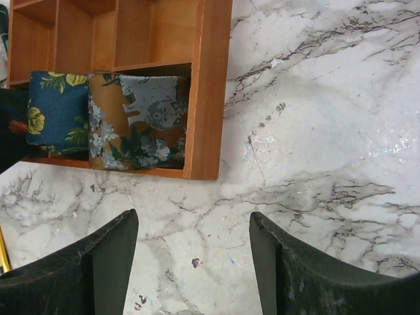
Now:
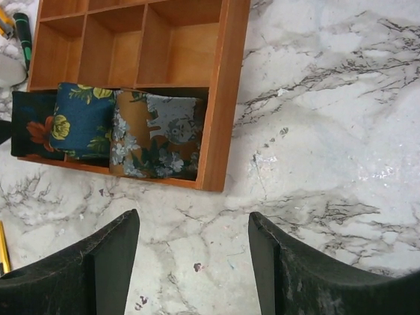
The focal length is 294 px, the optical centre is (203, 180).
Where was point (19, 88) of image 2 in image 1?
[4, 85]
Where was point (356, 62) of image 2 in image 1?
[359, 19]
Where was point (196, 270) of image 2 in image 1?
[195, 266]
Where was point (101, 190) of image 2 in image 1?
[92, 186]
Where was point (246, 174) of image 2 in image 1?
[242, 158]
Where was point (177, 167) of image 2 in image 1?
[163, 156]
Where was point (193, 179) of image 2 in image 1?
[181, 167]
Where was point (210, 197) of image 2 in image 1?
[204, 186]
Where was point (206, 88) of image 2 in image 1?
[188, 64]
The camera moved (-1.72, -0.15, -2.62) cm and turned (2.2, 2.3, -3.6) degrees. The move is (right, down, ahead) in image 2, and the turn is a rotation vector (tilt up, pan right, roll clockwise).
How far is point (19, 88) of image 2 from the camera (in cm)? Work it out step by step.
In image 1: (4, 85)
Lens distortion: small
Without the rotation = (4, 85) rotated by (-2.2, -2.3, 3.6) degrees = (-5, 82)
Shift in x = -5 - 19 = -24 px
Pixels from centre = -5 - 203 = -208 px
Depth = (focal length × move right - pixels from centre × move ahead) / shift = (294 × (-1.72) - (-208) × (-2.62)) / (-24) = (-505.68 - 544.96) / (-24) = -1050.64 / (-24) = 43.8 cm
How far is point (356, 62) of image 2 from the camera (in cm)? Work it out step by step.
In image 1: (359, 19)
Lens distortion: small
Without the rotation = (359, 19) rotated by (-2.2, -2.3, 3.6) degrees = (350, 46)
Shift in y = 46 - 62 = -16 px
Pixels from centre = 46 - 180 = -134 px
Depth = (focal length × move down - pixels from centre × move ahead) / shift = (294 × (-0.15) - (-134) × (-2.62)) / (-16) = (-44.1 - 351.08) / (-16) = -395.18 / (-16) = 24.7 cm
